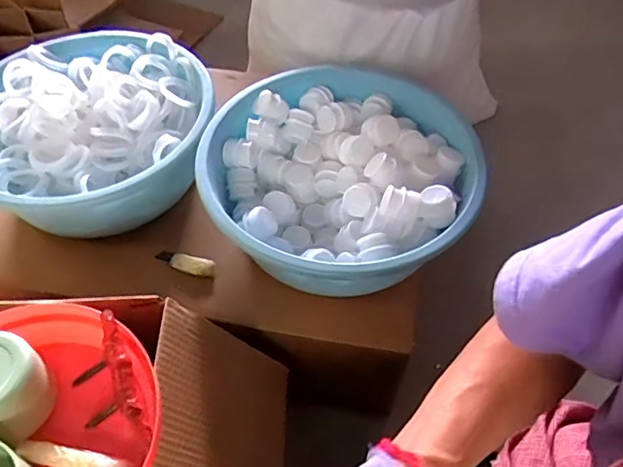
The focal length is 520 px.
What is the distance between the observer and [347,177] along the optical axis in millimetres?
752

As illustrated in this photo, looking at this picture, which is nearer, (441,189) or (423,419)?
(423,419)

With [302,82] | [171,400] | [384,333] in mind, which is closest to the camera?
[171,400]

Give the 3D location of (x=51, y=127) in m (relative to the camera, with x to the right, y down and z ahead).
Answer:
(-0.374, -0.154, 0.743)

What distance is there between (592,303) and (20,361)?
44.3cm

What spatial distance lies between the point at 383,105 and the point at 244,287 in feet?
1.267

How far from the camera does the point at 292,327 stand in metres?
0.702

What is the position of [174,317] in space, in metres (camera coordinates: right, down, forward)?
(-0.147, 0.090, 0.553)

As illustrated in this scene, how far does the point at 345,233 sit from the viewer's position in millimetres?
684

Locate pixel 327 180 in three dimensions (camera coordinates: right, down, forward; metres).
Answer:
(0.024, -0.079, 0.764)

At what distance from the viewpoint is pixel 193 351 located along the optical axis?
56.1cm

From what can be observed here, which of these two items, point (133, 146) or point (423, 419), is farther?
point (133, 146)

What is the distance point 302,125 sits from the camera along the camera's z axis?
0.808 meters

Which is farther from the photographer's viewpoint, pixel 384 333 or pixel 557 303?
pixel 384 333

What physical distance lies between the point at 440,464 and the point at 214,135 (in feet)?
1.900

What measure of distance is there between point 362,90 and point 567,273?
2.094 feet

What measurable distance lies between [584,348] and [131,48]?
813mm

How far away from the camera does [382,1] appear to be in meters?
1.035

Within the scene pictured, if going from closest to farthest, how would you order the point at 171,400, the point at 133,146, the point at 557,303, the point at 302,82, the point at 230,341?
the point at 557,303 → the point at 171,400 → the point at 230,341 → the point at 133,146 → the point at 302,82

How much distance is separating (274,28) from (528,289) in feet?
3.059

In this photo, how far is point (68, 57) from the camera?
0.840 metres

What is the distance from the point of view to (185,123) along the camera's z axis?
83.1 centimetres

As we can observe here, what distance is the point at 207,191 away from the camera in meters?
0.659
